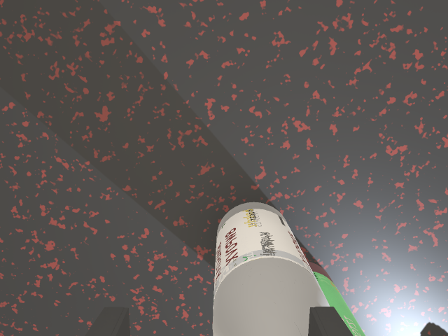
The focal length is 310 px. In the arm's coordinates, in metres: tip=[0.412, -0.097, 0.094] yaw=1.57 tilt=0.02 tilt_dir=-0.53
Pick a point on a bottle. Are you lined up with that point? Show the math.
Bottle: at (261, 276)
Spot straight below the gripper: (221, 196)
Gap right in the image ~ 0.018 m
Gap up in the image ~ -0.005 m
Image right, in the arm's axes = (cos(yaw), sin(yaw)) = (cos(1.57), sin(1.57)) = (0.001, 1.000)
Image up, in the arm's axes = (-sin(yaw), cos(yaw)) = (-1.000, 0.001)
Move = gap right * image right + gap up * image up = 0.018 * (0.001, 1.000) + (-0.005) * (-1.000, 0.001) = (0.005, 0.018) m
Target = tip + move = (0.412, -0.097) + (0.005, 0.018) = (0.417, -0.079) m
Length of the move = sqrt(0.005**2 + 0.018**2) = 0.019 m
Lined up (within 0.02 m)? 0.019 < 0.02, so yes
